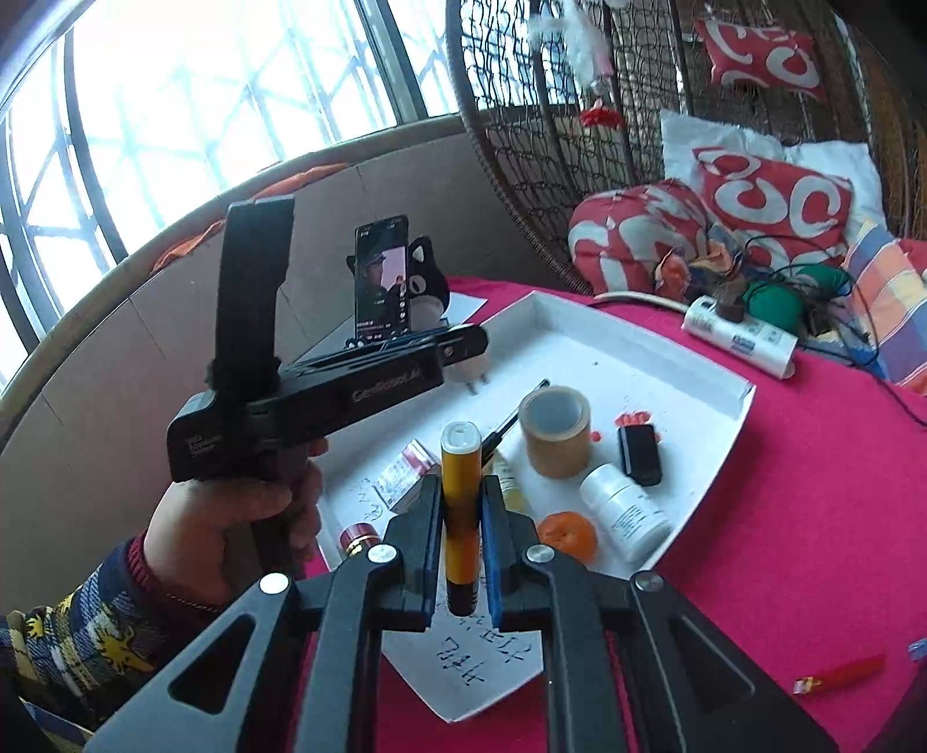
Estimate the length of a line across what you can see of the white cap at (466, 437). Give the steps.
True size: about 1.2 cm
Edge pixels: (441, 437), (481, 437)
Size in pixels = 481 - 441 = 40 px
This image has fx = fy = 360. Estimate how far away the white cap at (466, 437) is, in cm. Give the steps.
Distance = focal length * true size / size in pixels = 360 * 1.2 / 40 = 10.8 cm
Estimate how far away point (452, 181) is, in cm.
61.0
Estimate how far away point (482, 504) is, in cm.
10.5
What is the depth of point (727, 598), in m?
0.144
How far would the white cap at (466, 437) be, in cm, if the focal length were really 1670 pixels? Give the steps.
Distance = focal length * true size / size in pixels = 1670 * 1.2 / 40 = 50.1 cm
